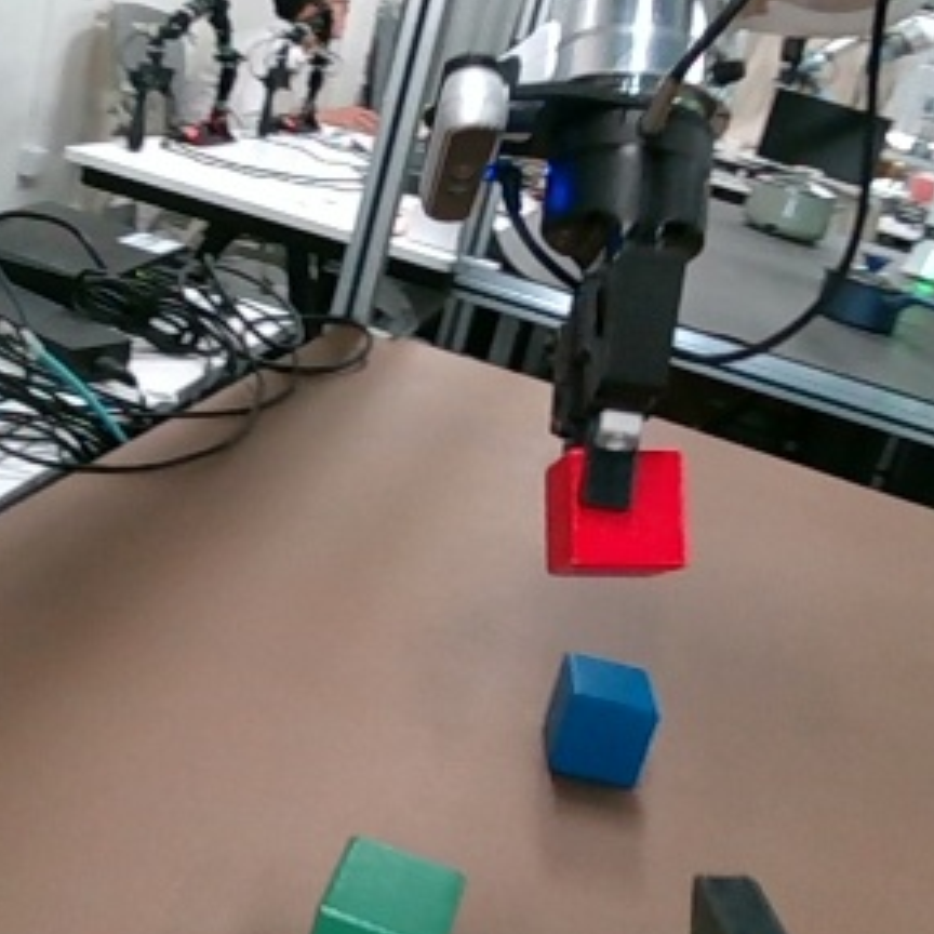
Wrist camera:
If the camera panned left, would the red block at pixel (x=640, y=539)'s distance from the centre of the view grow?
Answer:
Yes
If you read the image row by row starting at the bottom edge, which of the red block at pixel (x=640, y=539) or the blue block at pixel (x=604, y=705) comes up first?
Answer:
The blue block
